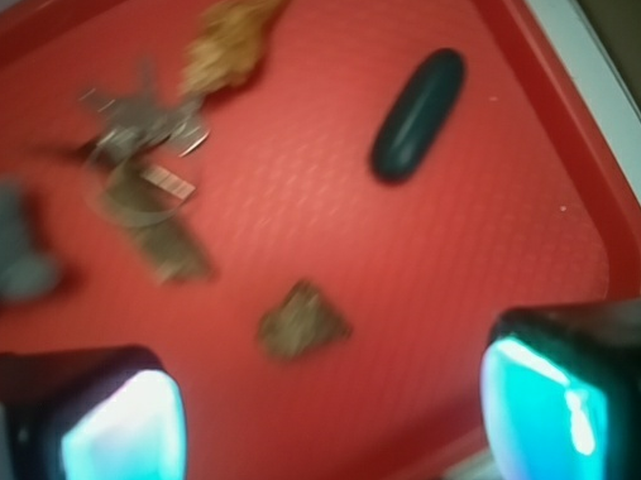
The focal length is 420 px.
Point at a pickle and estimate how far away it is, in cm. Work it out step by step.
Location: (417, 114)
Edges: (381, 180), (455, 50)
Span in pixels = √((455 - 381)² + (180 - 50)²) = 150 px
Real span ≈ 7.9 cm
Distance from the camera = focal length × real span / span in pixels = 420 × 7.9 / 150 = 22.1 cm
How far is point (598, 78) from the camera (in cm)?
23.7
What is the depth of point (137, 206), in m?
0.213
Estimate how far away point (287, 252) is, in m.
0.222
